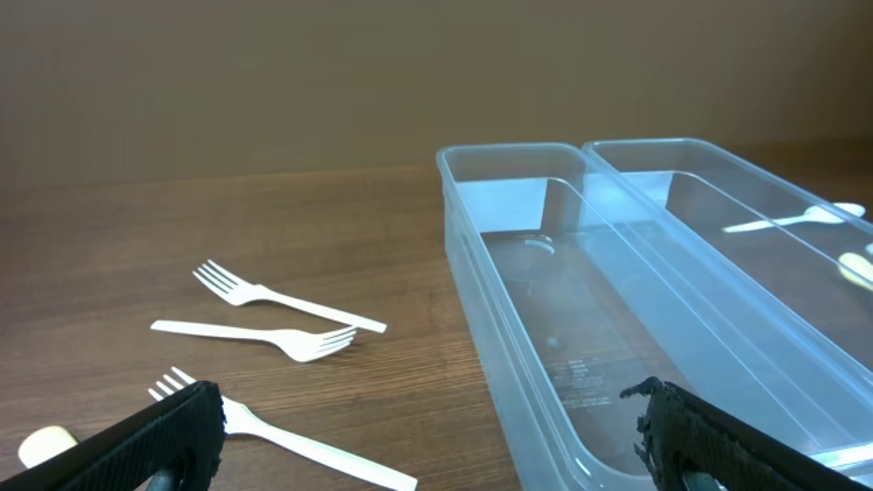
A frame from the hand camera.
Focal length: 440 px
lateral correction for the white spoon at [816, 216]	Right
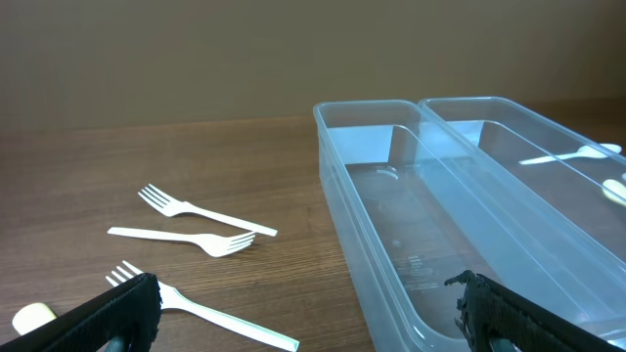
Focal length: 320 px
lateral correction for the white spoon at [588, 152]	Right
